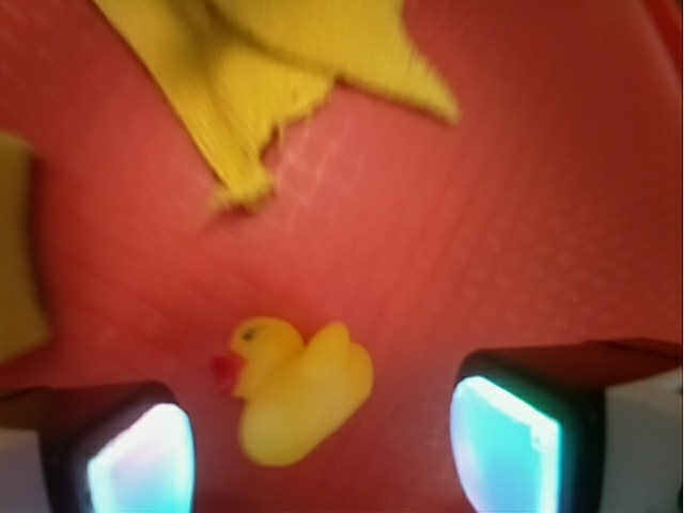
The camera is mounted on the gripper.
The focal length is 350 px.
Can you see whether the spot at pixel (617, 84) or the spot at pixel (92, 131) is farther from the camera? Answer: spot at pixel (617, 84)
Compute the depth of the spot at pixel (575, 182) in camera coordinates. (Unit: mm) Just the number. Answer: 114
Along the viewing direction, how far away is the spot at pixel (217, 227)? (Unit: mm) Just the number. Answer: 94
